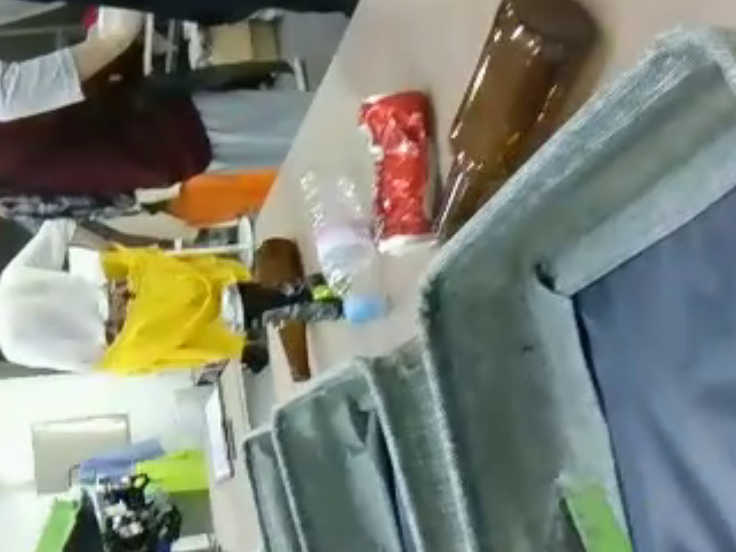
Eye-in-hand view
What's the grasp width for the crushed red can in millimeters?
46
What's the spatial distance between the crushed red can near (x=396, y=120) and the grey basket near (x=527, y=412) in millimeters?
262
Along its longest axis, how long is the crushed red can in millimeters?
120
